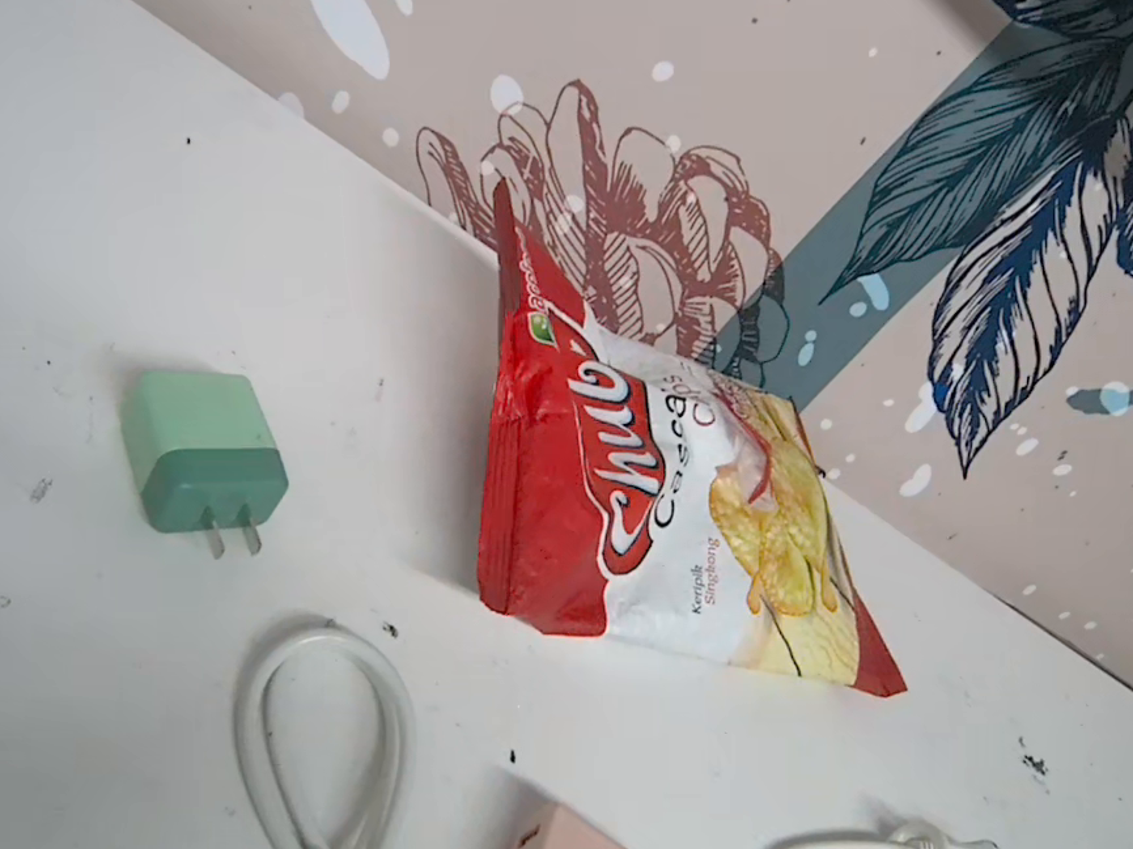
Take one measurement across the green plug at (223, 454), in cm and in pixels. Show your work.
Physical size ≈ 4.4 cm
Opposite edges: (136, 481), (273, 439)
Apparent size = √((273 - 136)² + (481 - 439)²) = 143 px
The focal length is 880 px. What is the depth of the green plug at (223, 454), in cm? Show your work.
Distance = focal length · physical size / apparent size = 880 · 4.4 / 143 = 27.1 cm
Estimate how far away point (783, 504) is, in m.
0.437
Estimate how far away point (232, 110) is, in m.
0.431
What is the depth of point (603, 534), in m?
0.344
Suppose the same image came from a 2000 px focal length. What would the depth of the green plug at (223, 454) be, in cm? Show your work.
Distance = focal length · physical size / apparent size = 2000 · 4.4 / 143 = 61.5 cm
